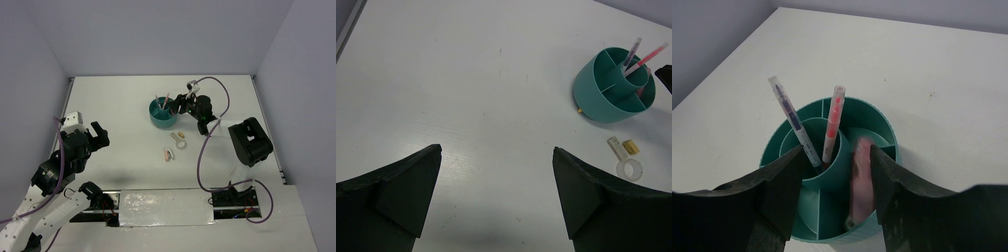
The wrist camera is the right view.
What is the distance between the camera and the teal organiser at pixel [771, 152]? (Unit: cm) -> 23.8 cm.
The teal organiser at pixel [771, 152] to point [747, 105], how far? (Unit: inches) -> 9.9 in.
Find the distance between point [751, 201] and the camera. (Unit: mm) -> 68 mm.
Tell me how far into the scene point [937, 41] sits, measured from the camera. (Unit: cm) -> 35.3 cm.
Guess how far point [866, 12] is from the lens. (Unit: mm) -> 465 mm.
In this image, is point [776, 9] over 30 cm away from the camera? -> Yes.
